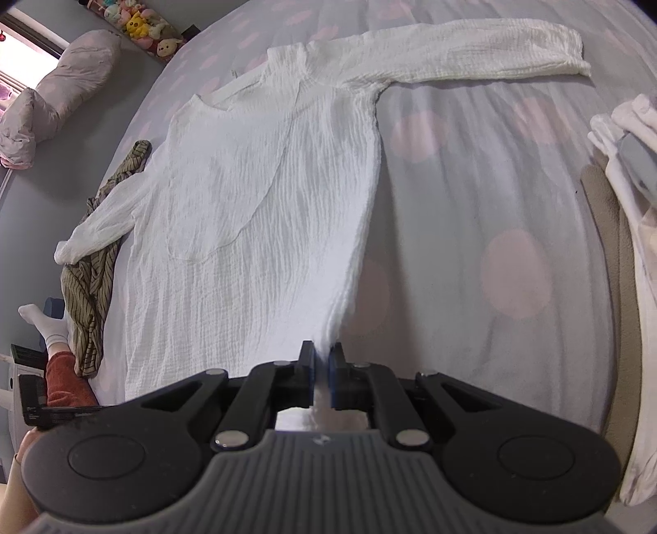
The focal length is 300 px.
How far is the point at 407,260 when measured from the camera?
0.880 feet

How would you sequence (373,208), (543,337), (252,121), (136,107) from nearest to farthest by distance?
(543,337) < (373,208) < (252,121) < (136,107)

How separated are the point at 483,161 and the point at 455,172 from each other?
33 mm

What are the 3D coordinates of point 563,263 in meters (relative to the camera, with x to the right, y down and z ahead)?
(0.202, -0.013, 0.199)

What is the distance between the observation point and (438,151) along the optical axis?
0.282m

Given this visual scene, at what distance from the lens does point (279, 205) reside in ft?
1.164

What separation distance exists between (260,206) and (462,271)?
248 mm

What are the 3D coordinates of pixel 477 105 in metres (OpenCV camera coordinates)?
(0.174, -0.193, 0.273)

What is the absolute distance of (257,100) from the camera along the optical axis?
44.9 cm

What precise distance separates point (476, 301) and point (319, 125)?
28.6cm

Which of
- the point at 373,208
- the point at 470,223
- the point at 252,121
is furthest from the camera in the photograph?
the point at 252,121

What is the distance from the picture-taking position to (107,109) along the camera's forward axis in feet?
4.341

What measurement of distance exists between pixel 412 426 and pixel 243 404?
4.1 cm

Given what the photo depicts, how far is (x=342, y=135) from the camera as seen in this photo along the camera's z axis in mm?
339

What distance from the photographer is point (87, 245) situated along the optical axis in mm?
531

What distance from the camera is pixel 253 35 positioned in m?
0.599

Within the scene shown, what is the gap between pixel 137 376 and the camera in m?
0.393

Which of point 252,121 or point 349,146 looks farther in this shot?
point 252,121

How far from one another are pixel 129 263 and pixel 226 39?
73.6 cm

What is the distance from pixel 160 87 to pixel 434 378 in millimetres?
1222

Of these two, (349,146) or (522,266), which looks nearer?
(522,266)

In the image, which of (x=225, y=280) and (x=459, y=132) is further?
(x=225, y=280)

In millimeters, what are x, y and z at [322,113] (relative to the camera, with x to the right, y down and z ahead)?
(0, -220, 368)
